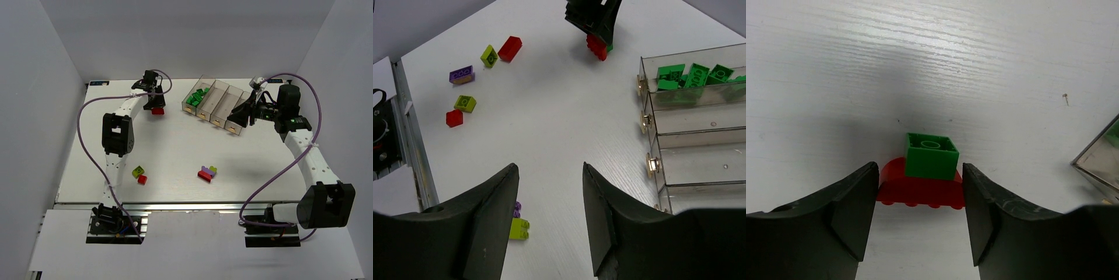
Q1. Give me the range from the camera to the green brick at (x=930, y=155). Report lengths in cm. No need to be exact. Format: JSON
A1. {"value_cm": 13}

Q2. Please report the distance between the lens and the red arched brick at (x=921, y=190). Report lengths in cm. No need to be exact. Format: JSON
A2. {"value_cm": 14}

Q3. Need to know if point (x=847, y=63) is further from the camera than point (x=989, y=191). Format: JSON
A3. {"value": true}

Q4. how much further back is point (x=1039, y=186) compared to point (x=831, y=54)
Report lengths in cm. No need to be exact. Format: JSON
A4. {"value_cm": 5}

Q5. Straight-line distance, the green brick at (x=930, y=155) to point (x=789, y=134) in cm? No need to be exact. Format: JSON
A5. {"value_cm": 10}

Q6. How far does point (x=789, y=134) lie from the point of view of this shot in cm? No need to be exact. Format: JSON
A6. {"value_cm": 16}

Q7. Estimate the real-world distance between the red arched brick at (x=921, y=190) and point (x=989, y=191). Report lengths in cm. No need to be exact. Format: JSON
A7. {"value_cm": 6}

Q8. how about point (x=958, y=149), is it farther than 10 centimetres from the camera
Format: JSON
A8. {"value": true}

